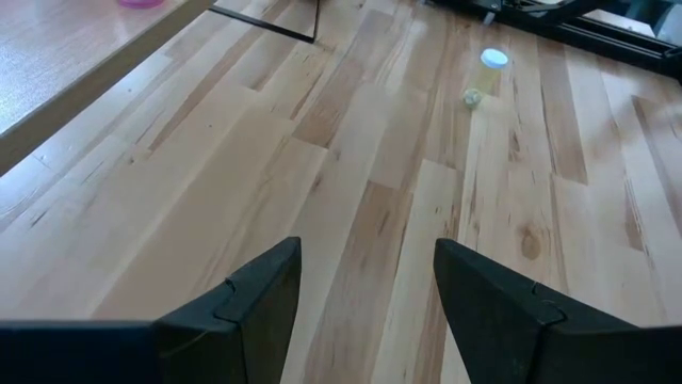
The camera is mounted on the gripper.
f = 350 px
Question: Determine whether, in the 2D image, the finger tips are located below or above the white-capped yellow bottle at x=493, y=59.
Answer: Below

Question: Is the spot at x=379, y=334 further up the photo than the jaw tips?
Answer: Nope

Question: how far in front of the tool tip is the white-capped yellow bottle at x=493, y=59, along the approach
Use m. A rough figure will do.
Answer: 0.28 meters

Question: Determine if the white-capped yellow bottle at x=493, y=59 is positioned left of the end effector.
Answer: Nope

